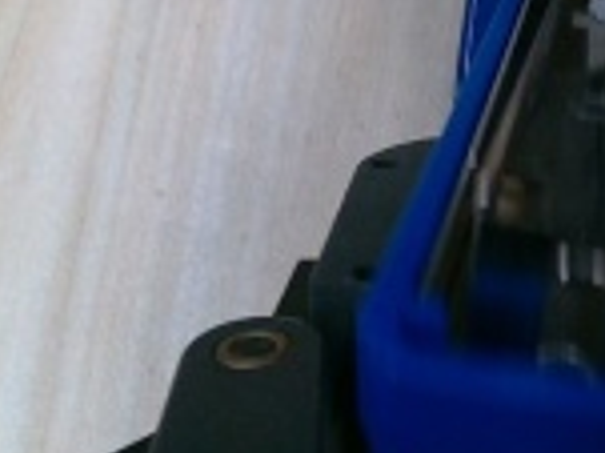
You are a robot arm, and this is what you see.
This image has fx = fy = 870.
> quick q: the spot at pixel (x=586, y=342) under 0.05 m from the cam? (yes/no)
No.
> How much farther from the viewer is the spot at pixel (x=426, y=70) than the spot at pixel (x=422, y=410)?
The extra depth of the spot at pixel (x=426, y=70) over the spot at pixel (x=422, y=410) is 0.10 m.
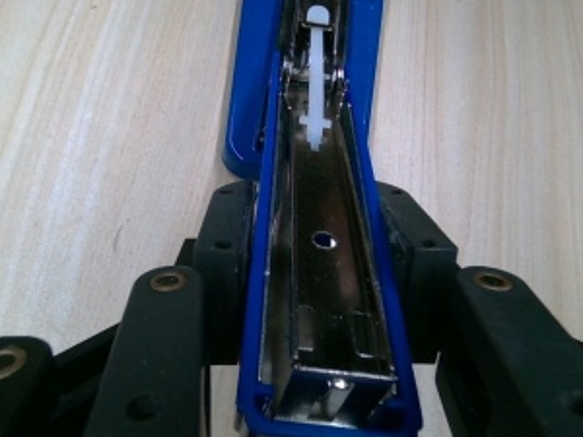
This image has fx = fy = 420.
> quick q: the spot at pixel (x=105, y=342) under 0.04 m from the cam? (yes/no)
No.
